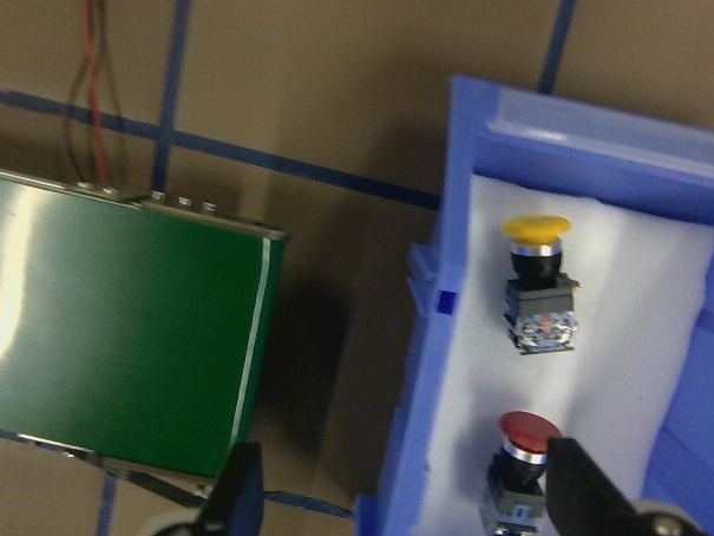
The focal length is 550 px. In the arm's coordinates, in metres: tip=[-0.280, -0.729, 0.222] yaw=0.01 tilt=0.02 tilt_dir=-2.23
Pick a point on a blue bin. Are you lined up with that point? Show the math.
Blue bin: at (528, 139)
Where the gripper would land: (384, 311)
Error right in the picture ≈ 0.081 m
Error up in the picture ≈ 0.108 m
Picture right, in the arm's axes = (cos(yaw), sin(yaw)) = (cos(0.01), sin(0.01)) = (1.000, 0.010)
Picture up, in the arm's axes = (-sin(yaw), cos(yaw)) = (-0.010, 1.000)
Move = error right · picture right + error up · picture up = 0.081 · (1.000, 0.010) + 0.108 · (-0.010, 1.000) = (0.080, 0.109) m
Goal = tip + move = (-0.280, -0.729) + (0.080, 0.109) = (-0.200, -0.620) m
Distance to move = √(0.080² + 0.109²) = 0.135 m
Lined up (within 0.02 m)? 0.135 ≥ 0.02, so no
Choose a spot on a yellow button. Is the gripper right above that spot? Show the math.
Yellow button: at (530, 230)
Where the gripper would land: (384, 311)
Error right in the picture ≈ 0.088 m
Error up in the picture ≈ 0.056 m
Picture right, in the arm's axes = (cos(yaw), sin(yaw)) = (cos(0.01), sin(0.01)) = (1.000, 0.010)
Picture up, in the arm's axes = (-sin(yaw), cos(yaw)) = (-0.010, 1.000)
Move = error right · picture right + error up · picture up = 0.088 · (1.000, 0.010) + 0.056 · (-0.010, 1.000) = (0.087, 0.057) m
Goal = tip + move = (-0.280, -0.729) + (0.087, 0.057) = (-0.193, -0.672) m
Distance to move = √(0.087² + 0.057²) = 0.104 m
Lined up (within 0.02 m)? 0.104 ≥ 0.02, so no
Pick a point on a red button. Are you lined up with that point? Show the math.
Red button: at (528, 431)
Where the gripper would land: (384, 311)
Error right in the picture ≈ 0.088 m
Error up in the picture ≈ -0.069 m
Picture right, in the arm's axes = (cos(yaw), sin(yaw)) = (cos(0.01), sin(0.01)) = (1.000, 0.010)
Picture up, in the arm's axes = (-sin(yaw), cos(yaw)) = (-0.010, 1.000)
Move = error right · picture right + error up · picture up = 0.088 · (1.000, 0.010) + (-0.069) · (-0.010, 1.000) = (0.089, -0.068) m
Goal = tip + move = (-0.280, -0.729) + (0.089, -0.068) = (-0.191, -0.797) m
Distance to move = √(0.089² + (-0.068)²) = 0.112 m
Lined up (within 0.02 m)? 0.112 ≥ 0.02, so no
